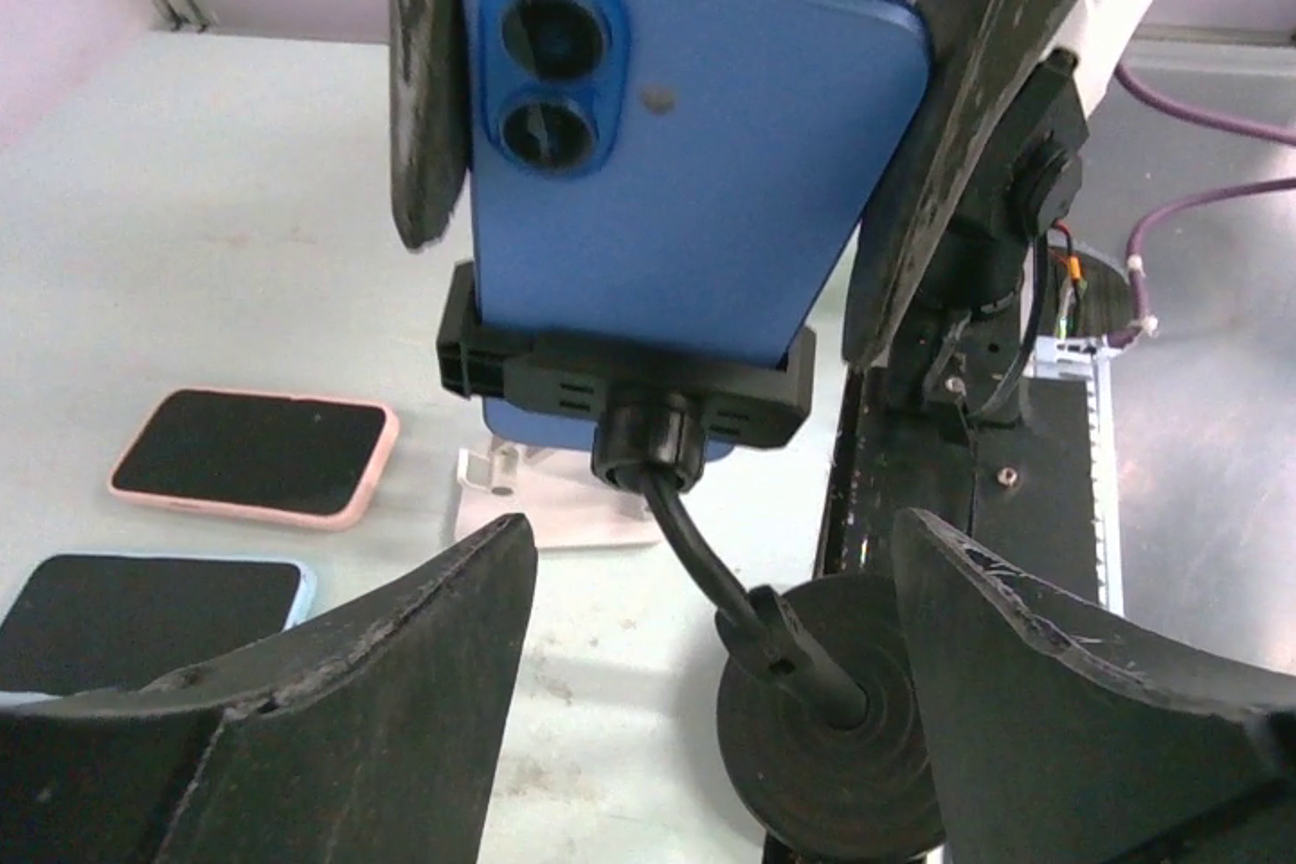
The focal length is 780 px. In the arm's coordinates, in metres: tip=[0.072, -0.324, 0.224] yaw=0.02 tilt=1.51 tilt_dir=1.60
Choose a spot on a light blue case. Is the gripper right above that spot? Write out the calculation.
Light blue case: at (665, 251)
Spot straight below the gripper: (714, 589)
Offset right in the image ≈ -0.005 m
Offset up in the image ≈ 0.043 m
Image right, in the arm's axes = (cos(yaw), sin(yaw)) = (cos(0.02), sin(0.02)) = (1.000, 0.020)
Image up, in the arm's axes = (-sin(yaw), cos(yaw)) = (-0.020, 1.000)
Move = offset right × image right + offset up × image up = -0.005 × (1.000, 0.020) + 0.043 × (-0.020, 1.000) = (-0.006, 0.043) m
Goal = tip + move = (0.072, -0.324) + (-0.006, 0.043) = (0.066, -0.281) m
Length of the move = √((-0.006)² + 0.043²) = 0.043 m
Lined up (within 0.02 m)? 0.043 ≥ 0.02, so no
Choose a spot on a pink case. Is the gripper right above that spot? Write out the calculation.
Pink case: at (326, 522)
Spot straight below the gripper: (714, 589)
Offset right in the image ≈ -0.212 m
Offset up in the image ≈ 0.122 m
Image right, in the arm's axes = (cos(yaw), sin(yaw)) = (cos(0.02), sin(0.02)) = (1.000, 0.020)
Image up, in the arm's axes = (-sin(yaw), cos(yaw)) = (-0.020, 1.000)
Move = offset right × image right + offset up × image up = -0.212 × (1.000, 0.020) + 0.122 × (-0.020, 1.000) = (-0.214, 0.118) m
Goal = tip + move = (0.072, -0.324) + (-0.214, 0.118) = (-0.142, -0.206) m
Length of the move = √((-0.214)² + 0.118²) = 0.244 m
Lined up (within 0.02 m)? 0.244 ≥ 0.02, so no
